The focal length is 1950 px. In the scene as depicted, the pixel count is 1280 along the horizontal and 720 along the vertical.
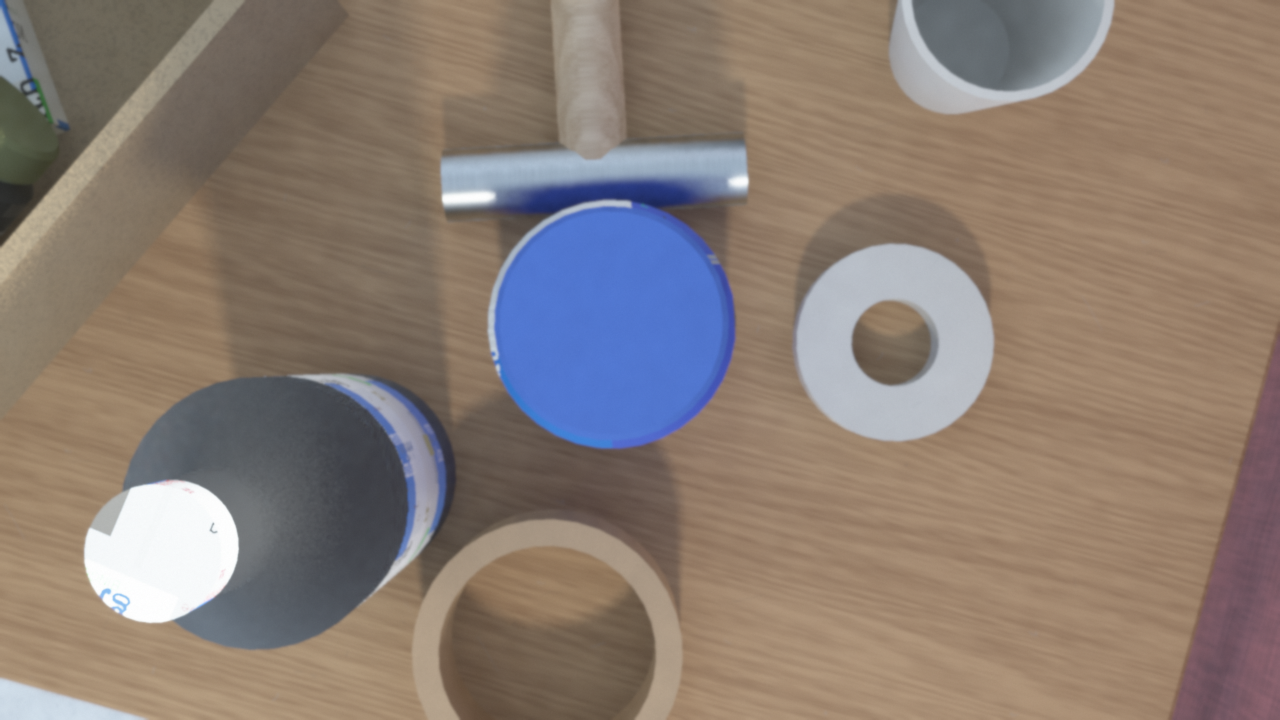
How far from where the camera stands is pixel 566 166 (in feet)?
2.302

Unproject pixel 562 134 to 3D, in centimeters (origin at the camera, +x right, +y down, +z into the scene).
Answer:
(-2.8, -8.2, 70.9)

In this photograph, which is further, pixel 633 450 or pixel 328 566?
pixel 633 450

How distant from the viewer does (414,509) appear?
0.593m

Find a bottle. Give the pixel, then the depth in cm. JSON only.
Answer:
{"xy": [273, 507], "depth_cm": 48.8}

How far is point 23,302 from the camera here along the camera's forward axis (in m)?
0.643

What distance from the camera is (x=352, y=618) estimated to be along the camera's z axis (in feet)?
2.388

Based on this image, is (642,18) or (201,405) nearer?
(201,405)

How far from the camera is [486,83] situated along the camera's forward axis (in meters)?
0.728

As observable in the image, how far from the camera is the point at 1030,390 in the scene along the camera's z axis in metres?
0.728

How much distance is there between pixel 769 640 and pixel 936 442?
0.097 m

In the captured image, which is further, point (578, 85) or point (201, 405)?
point (578, 85)

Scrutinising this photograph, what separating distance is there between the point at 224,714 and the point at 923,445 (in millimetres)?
280

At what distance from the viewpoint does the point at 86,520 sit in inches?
28.65

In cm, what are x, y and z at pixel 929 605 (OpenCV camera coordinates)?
(10.8, 9.2, 72.8)

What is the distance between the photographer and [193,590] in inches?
16.80

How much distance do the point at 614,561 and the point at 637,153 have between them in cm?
14.7

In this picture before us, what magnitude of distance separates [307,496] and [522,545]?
0.183m
